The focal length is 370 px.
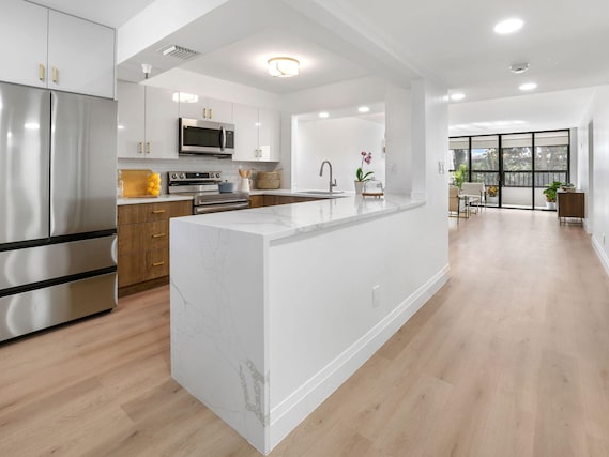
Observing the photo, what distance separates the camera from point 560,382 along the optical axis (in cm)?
194

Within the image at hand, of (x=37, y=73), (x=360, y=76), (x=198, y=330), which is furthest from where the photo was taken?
(x=360, y=76)

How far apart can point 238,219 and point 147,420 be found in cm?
100

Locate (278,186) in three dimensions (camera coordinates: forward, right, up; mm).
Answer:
(5436, -372, 612)

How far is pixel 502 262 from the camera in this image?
15.0 feet

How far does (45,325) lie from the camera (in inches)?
105

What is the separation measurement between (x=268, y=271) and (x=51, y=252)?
6.69ft

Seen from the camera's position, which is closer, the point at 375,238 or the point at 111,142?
the point at 375,238

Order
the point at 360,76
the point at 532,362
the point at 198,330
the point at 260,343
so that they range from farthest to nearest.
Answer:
the point at 360,76, the point at 532,362, the point at 198,330, the point at 260,343

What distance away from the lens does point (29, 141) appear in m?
2.50

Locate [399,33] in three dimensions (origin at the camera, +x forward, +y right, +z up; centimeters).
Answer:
(248, 64, 131)

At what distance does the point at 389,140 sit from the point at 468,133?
8281mm

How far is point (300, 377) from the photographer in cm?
170

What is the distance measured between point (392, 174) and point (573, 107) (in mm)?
5156

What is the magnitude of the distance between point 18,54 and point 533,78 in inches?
166

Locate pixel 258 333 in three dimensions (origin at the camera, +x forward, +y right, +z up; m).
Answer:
(1.50, -0.18, -0.42)

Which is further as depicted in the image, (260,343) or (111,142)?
(111,142)

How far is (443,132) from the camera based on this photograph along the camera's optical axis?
3760 mm

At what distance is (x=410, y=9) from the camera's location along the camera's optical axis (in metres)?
2.13

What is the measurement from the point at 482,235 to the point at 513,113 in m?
3.02

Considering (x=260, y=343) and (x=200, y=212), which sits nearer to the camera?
(x=260, y=343)

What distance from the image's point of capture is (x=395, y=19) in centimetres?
227

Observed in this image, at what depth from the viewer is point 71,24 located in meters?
2.71
